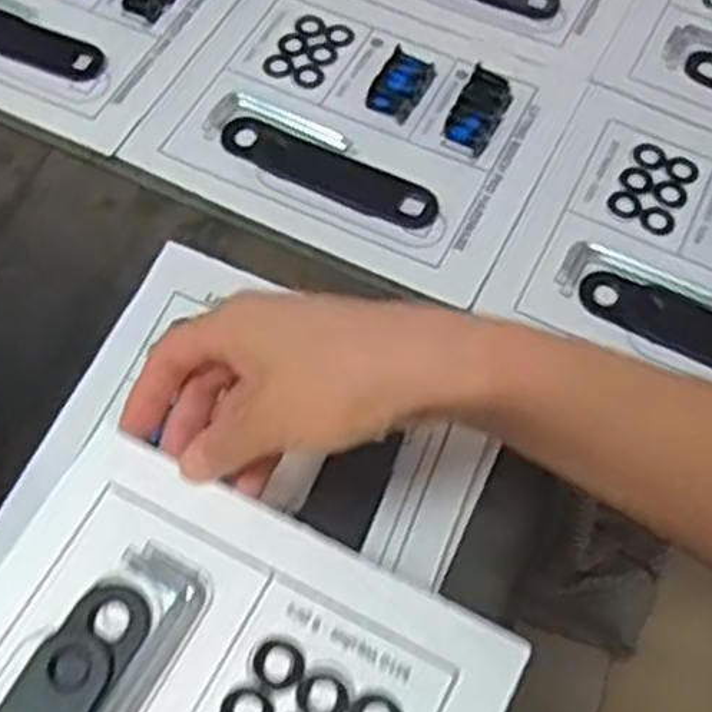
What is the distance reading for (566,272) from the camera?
1.811 ft

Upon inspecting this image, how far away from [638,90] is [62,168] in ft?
1.163

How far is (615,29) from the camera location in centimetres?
65.9

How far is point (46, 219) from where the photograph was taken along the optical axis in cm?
56.2

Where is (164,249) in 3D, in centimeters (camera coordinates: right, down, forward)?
(-10.1, -5.6, 52.1)

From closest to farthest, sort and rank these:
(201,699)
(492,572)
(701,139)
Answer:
1. (201,699)
2. (492,572)
3. (701,139)

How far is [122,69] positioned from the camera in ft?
2.006

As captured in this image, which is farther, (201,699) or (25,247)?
(25,247)

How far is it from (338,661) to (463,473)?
127 mm

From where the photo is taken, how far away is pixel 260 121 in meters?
0.597

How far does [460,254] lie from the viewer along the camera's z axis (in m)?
0.559

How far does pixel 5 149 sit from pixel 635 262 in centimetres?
36.8

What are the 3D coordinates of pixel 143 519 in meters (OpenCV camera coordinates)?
(-0.084, 0.065, 0.395)

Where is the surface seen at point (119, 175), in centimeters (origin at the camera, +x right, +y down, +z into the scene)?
(-13.7, -10.5, 57.7)

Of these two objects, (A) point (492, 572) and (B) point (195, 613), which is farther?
(A) point (492, 572)

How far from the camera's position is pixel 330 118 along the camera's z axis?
60.3 cm

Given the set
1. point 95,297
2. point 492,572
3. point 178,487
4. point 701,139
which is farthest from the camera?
point 701,139

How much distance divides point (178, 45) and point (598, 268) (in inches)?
11.49

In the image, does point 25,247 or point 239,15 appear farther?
point 239,15

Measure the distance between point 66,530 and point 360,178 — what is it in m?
0.278

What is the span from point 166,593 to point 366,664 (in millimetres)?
80

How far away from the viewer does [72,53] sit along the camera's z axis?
613 millimetres

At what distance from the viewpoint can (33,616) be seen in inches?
14.68
